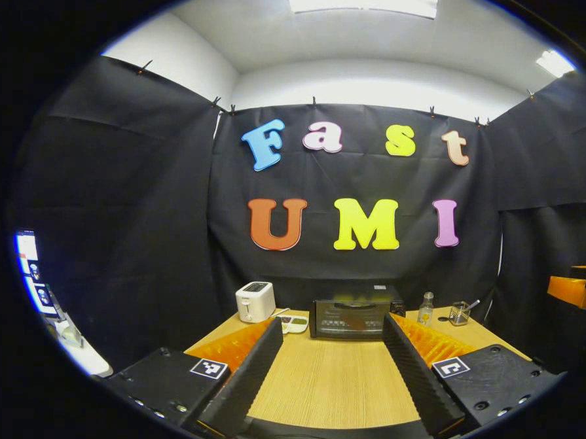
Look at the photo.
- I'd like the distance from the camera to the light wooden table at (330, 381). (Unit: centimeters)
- Its depth is about 38.6 cm.
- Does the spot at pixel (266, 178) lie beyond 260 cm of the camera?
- no
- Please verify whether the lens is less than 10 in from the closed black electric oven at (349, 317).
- no
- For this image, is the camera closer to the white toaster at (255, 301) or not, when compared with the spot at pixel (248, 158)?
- yes
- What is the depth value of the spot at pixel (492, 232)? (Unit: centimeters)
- Roughly 75.6 cm from the viewpoint.
